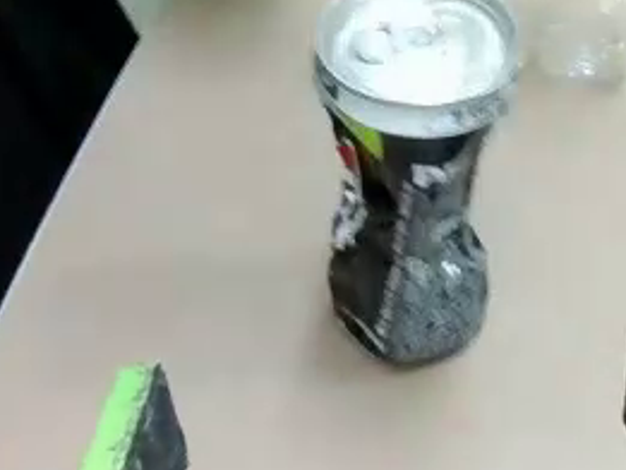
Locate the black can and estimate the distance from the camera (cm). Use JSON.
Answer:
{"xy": [413, 188], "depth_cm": 22.5}

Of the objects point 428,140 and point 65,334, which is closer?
point 428,140

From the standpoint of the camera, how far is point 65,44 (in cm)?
44.5

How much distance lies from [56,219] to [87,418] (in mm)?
98

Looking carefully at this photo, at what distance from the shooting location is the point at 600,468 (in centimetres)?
27.4

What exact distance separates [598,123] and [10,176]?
278mm

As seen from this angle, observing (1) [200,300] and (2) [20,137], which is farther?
(2) [20,137]

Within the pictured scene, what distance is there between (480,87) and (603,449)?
0.14m

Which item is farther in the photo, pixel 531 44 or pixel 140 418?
pixel 531 44

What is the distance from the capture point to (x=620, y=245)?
1.061ft

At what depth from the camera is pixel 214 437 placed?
30.0 centimetres

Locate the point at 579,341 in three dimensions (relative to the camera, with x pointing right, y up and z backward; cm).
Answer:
(9.5, -4.0, -30.3)

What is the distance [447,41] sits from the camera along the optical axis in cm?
21.8

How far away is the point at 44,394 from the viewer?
318 mm

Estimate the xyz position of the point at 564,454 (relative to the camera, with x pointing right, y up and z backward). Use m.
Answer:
(0.083, -0.075, -0.279)

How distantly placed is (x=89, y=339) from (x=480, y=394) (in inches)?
5.88

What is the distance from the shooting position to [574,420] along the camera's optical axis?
0.938 feet

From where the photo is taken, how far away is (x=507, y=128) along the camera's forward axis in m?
0.37
